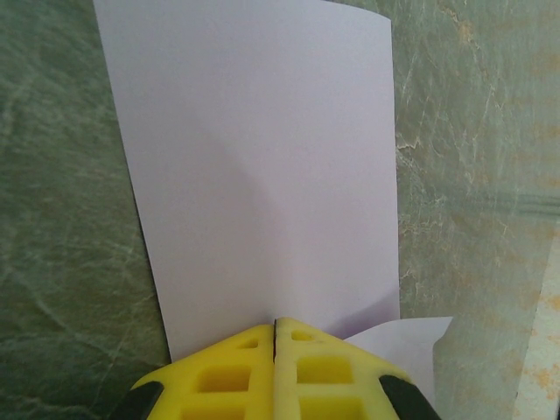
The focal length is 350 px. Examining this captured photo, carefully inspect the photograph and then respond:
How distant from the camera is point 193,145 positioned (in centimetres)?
7.1

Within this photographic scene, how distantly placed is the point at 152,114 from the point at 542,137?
1.513 ft

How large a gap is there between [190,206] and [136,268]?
0.016 meters

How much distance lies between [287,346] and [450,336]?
0.192 metres

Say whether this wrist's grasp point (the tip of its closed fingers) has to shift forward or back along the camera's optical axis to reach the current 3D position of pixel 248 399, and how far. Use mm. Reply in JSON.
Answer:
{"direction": "back", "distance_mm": 36}

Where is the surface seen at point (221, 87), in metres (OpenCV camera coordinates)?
(-0.012, -0.027, 0.074)

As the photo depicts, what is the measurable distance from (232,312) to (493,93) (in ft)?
0.753

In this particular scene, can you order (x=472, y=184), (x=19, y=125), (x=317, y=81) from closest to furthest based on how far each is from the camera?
(x=19, y=125) < (x=317, y=81) < (x=472, y=184)

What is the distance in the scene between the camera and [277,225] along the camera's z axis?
0.092m

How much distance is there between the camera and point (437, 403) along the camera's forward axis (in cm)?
22.1

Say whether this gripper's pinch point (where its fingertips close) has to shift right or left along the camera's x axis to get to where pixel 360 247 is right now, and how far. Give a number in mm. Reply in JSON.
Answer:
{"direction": "right", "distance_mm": 30}

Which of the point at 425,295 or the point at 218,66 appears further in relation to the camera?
the point at 425,295

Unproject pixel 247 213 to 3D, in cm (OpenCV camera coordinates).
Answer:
(-0.7, 0.1, 8.4)

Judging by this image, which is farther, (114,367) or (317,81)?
(317,81)

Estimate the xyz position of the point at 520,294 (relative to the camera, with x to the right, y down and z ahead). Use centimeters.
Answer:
(29.5, 10.1, 41.2)

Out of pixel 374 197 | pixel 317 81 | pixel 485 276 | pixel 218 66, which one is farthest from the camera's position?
pixel 485 276

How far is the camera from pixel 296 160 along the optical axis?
0.310 feet

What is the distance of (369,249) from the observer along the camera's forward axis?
5.10 inches

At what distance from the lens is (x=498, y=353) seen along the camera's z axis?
35.4cm

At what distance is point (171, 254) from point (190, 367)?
0.023 m

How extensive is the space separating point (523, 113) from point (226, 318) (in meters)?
0.330

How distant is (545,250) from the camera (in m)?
0.543

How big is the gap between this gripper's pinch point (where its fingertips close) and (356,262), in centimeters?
4.4

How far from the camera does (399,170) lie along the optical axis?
0.140m

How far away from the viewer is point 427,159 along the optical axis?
0.521 feet

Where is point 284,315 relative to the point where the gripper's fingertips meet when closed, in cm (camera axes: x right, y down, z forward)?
(0.1, -0.5, 0.6)

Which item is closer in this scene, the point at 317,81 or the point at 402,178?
the point at 317,81
